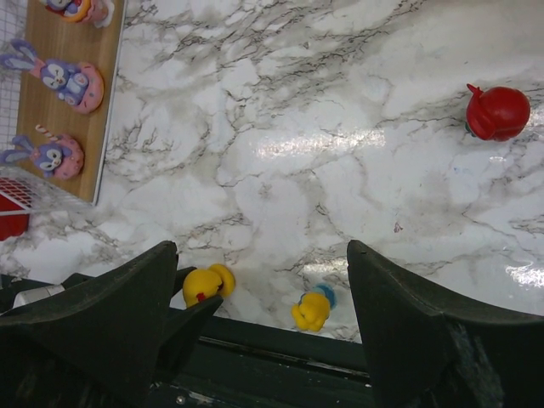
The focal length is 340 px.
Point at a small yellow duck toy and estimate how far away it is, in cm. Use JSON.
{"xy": [202, 284], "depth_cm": 32.8}
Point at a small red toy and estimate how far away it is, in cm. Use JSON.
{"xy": [497, 110], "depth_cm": 20.6}
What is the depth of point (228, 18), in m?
0.340
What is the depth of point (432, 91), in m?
0.263
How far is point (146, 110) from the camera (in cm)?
40.1
